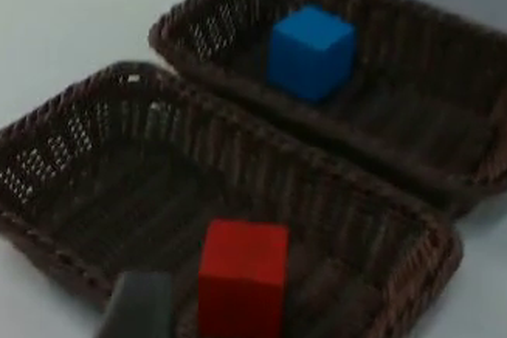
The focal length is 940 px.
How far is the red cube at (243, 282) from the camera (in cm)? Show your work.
Real size ~ 4.8 cm
Endpoints: (199, 279), (284, 286)
Size in pixels = sqrt((284 - 199)**2 + (286 - 279)**2) = 85 px
Distance = focal length * real size / size in pixels = 940 * 4.8 / 85 = 53.1 cm
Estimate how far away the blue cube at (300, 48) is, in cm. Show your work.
Real size ~ 7.6 cm
Endpoints: (269, 33), (350, 74)
Size in pixels = sqrt((350 - 269)**2 + (74 - 33)**2) = 91 px
Distance = focal length * real size / size in pixels = 940 * 7.6 / 91 = 78.5 cm
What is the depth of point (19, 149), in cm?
65.0
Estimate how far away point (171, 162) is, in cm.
70.0
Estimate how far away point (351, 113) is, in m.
0.745
